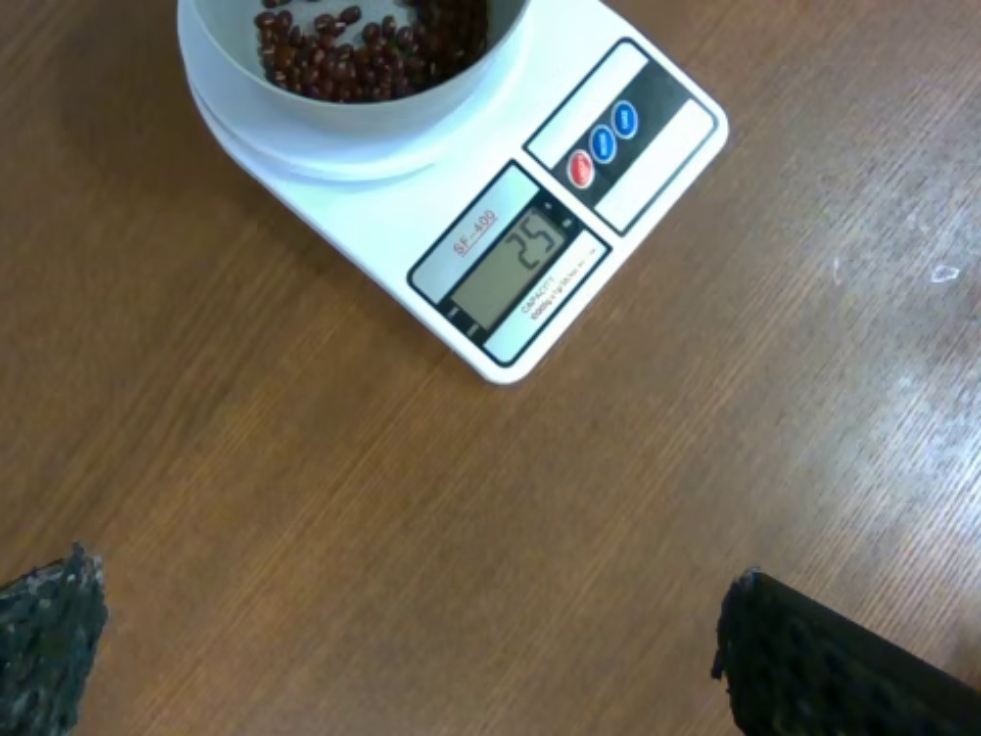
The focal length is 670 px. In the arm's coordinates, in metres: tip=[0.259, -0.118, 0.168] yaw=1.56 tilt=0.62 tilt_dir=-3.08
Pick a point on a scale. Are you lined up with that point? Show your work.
Scale: pixel (491, 211)
Spot straight below the gripper: (441, 524)
Error right in the image ≈ 0.021 m
Error up in the image ≈ 0.126 m
Image right, in the arm's axes = (cos(yaw), sin(yaw)) = (cos(1.56), sin(1.56)) = (0.011, 1.000)
Image up, in the arm's axes = (-sin(yaw), cos(yaw)) = (-1.000, 0.011)
Move = error right * image right + error up * image up = 0.021 * (0.011, 1.000) + 0.126 * (-1.000, 0.011) = (-0.126, 0.022) m
New position = tip + move = (0.259, -0.118) + (-0.126, 0.022) = (0.133, -0.096) m
Distance to move = sqrt((-0.126)^2 + 0.022^2) = 0.128 m
Lined up (within 0.02 m)? 0.128 >= 0.02, so no
